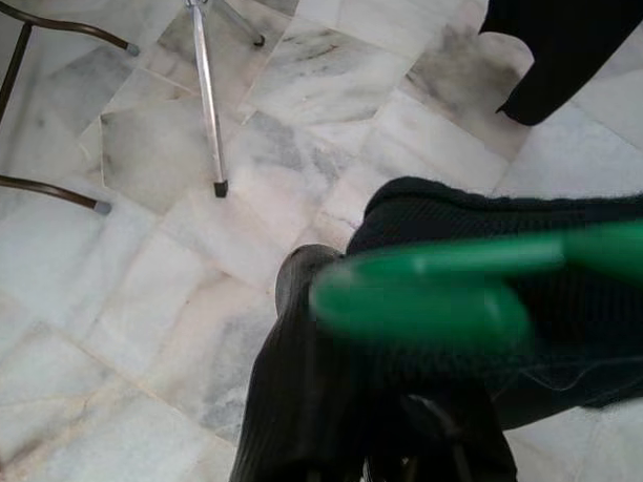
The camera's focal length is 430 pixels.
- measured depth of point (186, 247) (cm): 82.1
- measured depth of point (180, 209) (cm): 85.0
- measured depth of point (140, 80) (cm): 97.7
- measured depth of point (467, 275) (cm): 8.2
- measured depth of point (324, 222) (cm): 82.3
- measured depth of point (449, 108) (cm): 90.0
